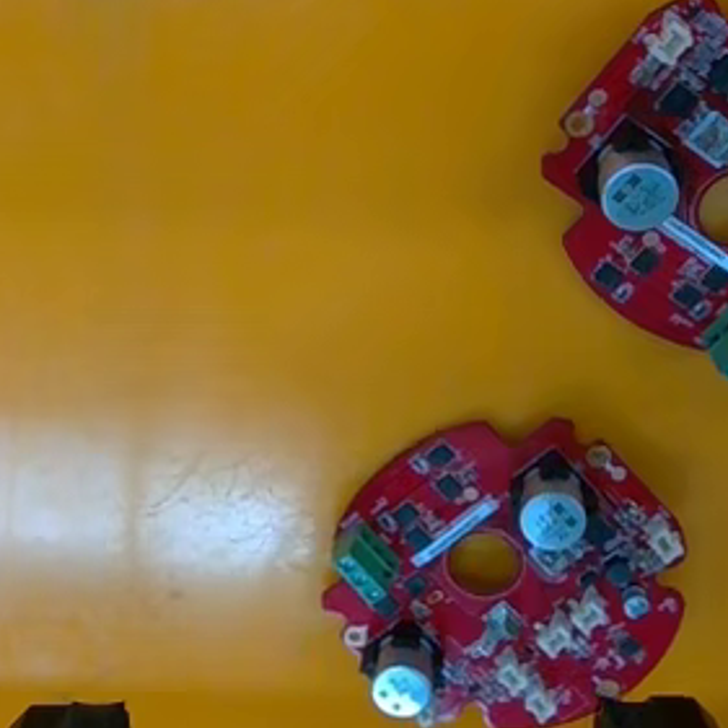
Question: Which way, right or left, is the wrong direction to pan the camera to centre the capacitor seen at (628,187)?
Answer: Left

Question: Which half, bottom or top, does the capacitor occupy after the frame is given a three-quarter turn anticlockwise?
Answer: Bottom

